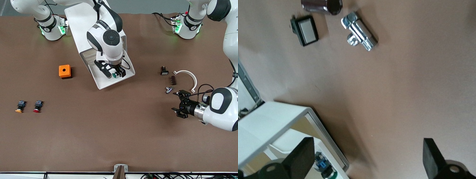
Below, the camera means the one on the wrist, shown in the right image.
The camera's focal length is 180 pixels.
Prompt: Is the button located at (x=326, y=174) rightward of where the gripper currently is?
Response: No.

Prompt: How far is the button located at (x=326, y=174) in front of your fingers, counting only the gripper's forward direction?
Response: Approximately 27.6 cm.

